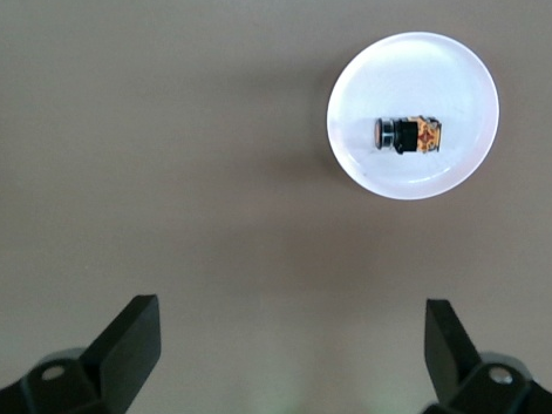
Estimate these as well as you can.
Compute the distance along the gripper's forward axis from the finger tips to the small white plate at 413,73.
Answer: ~13.3 inches.
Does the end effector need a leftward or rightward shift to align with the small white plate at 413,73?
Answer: Right.
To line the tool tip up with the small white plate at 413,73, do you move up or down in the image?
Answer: Up.
